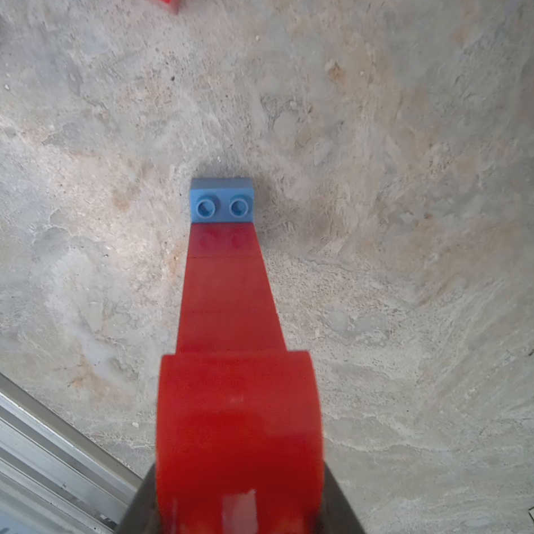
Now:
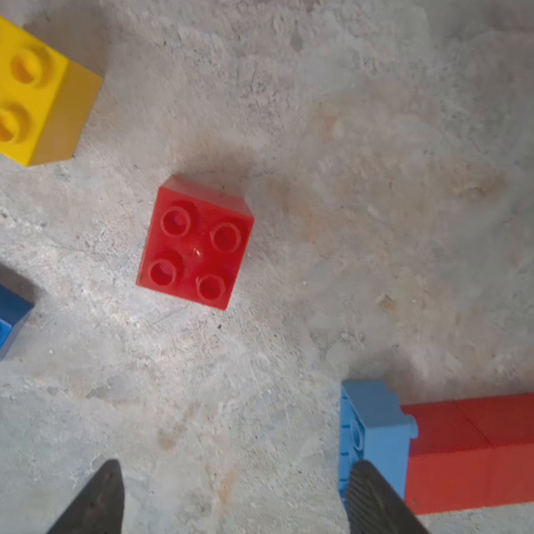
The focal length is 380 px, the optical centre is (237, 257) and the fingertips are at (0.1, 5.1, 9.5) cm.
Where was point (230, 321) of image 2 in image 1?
[183, 73]
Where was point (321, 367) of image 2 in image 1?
[269, 138]
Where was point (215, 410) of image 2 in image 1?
[166, 173]
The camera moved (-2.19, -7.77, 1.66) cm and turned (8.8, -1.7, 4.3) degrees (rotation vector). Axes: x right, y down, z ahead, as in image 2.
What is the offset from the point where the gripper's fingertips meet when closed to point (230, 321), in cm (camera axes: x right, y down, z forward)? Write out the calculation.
In image 1: (183, 73)
Lens distortion: small, but non-square pixels can throw off triangulation
Depth by eye: about 17.4 cm
Right of the camera: about -0.3 cm
Down from the camera: about 2.7 cm
Offset = (right, down, depth) - fingertips = (-0.3, 2.7, 17.4) - (0.1, 5.1, 9.5) = (-0.4, -2.4, 7.9) cm
Would closing now pinch that exact spot? no
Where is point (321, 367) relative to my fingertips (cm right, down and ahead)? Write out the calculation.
In image 1: (269, 138)
Lens distortion: small, but non-square pixels can throw off triangulation
Depth by eye: about 18.4 cm
Right of the camera: about 4.1 cm
Down from the camera: about 5.0 cm
Offset = (right, down, depth) - fingertips = (4.1, 5.0, 18.4) - (0.1, 5.1, 9.5) = (4.0, -0.1, 8.9) cm
Would closing now pinch that exact spot? no
